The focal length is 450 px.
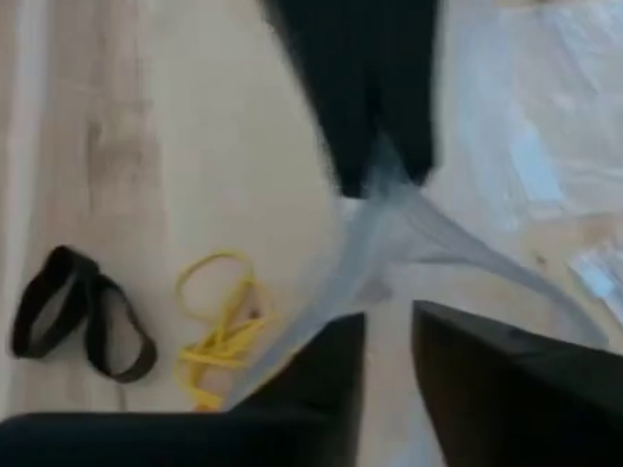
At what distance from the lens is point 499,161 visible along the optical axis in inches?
10.01

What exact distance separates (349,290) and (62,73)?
23.5 cm

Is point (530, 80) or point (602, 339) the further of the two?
point (530, 80)

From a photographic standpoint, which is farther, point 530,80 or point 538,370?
point 530,80

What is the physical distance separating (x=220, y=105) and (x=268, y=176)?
0.198 feet

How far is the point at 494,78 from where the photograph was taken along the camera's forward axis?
279mm

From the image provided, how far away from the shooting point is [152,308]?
0.234m

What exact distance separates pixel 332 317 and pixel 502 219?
0.107 m

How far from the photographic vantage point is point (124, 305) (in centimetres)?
23.2

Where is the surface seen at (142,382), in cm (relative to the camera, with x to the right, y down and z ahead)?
(-8.0, 7.1, 22.0)

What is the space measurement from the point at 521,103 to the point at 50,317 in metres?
0.288

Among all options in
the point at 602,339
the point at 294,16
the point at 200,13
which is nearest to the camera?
the point at 294,16

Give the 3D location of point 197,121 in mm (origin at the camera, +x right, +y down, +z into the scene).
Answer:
(-69, -68, 280)

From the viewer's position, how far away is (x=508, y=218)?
24.0 cm

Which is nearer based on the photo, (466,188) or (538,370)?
(538,370)

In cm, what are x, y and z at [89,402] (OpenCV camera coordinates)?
(-10.4, 8.0, 21.8)

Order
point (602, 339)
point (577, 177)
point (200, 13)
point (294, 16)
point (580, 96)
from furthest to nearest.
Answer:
point (200, 13) > point (580, 96) > point (577, 177) > point (602, 339) > point (294, 16)

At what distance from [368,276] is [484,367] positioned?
0.165 metres

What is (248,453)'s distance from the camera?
3.5 centimetres

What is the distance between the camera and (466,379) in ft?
0.229

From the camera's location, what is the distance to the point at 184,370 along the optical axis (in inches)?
8.69

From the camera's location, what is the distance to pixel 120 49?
1.012 ft

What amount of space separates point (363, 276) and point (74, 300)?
0.468 feet
